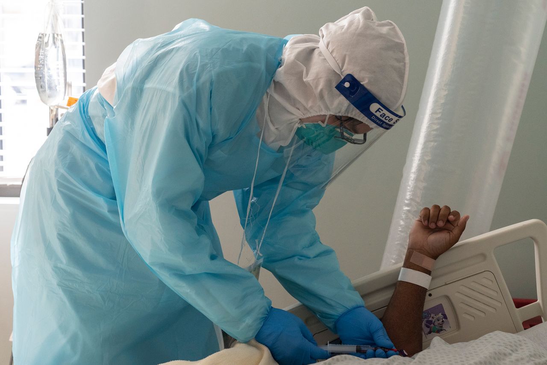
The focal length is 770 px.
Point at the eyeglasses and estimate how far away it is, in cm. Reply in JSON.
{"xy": [348, 132], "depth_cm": 165.5}
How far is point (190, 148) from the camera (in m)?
1.531
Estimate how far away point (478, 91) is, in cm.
196.3
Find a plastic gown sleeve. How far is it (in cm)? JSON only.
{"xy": [175, 204], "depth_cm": 152.9}
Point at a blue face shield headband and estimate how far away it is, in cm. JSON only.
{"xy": [368, 103], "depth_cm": 156.1}
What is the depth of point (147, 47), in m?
1.618
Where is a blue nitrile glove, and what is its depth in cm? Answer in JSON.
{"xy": [363, 332], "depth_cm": 178.3}
